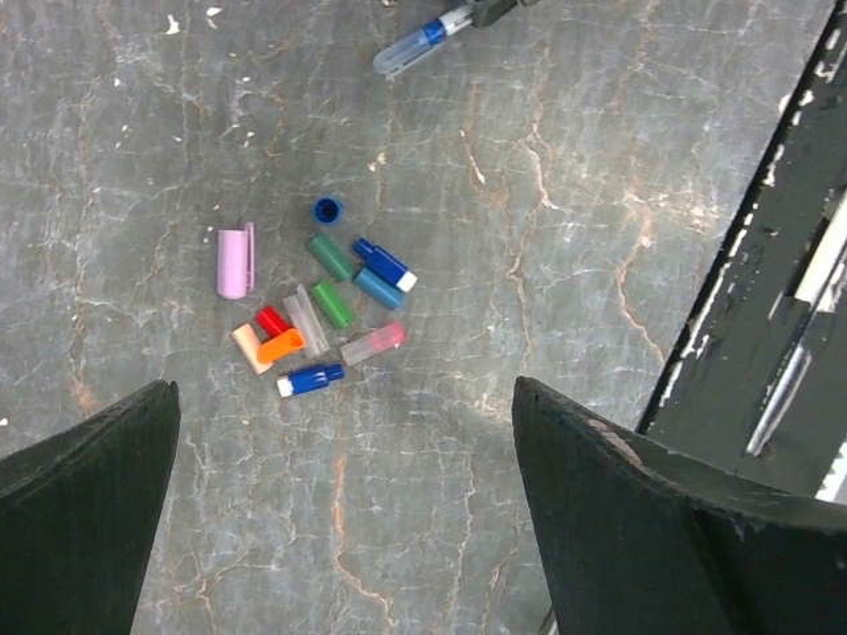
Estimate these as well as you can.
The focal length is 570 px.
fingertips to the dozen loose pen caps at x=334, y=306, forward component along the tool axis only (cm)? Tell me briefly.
14 cm from the fingertips.
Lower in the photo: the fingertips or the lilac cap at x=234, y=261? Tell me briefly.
In the photo, the fingertips appear lower than the lilac cap at x=234, y=261.
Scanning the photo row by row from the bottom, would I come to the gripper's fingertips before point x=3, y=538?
No.
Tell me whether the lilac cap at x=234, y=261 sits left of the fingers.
yes
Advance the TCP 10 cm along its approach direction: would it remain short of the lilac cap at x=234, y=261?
yes
